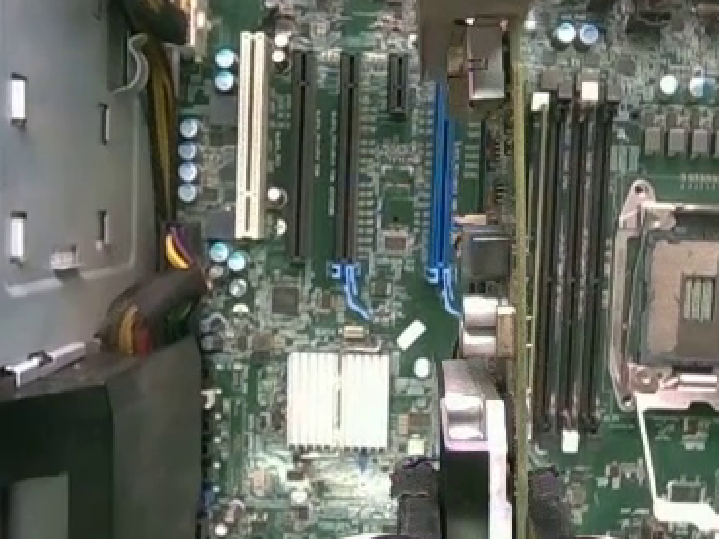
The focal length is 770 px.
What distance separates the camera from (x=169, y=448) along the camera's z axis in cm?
28.7

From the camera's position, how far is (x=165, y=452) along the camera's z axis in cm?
28.2

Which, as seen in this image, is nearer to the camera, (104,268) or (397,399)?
(104,268)

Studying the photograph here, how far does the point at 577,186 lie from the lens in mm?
328

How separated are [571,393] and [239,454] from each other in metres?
0.150

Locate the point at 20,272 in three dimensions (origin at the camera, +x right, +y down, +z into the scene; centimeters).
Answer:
(-9.7, 0.1, 22.9)

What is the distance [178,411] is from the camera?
11.69 inches

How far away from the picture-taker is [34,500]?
221mm

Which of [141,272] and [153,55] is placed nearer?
[153,55]

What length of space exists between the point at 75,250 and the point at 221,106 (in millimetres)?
101

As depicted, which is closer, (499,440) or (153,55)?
(499,440)

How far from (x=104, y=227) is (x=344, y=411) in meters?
0.127

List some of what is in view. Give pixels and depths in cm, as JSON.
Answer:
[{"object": "empty CPU socket", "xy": [698, 299], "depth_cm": 32.8}, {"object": "silver heatsink", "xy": [338, 399], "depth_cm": 34.1}, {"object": "gpu", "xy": [473, 467], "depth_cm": 13.0}, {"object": "green motherboard", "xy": [708, 116], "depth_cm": 32.3}]

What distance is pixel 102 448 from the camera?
0.760 ft

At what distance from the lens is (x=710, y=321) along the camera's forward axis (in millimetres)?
329

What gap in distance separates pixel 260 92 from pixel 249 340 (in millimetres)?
107

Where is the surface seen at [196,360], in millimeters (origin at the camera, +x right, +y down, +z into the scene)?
(-65, 37, 320)

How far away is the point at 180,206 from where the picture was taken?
13.40 inches
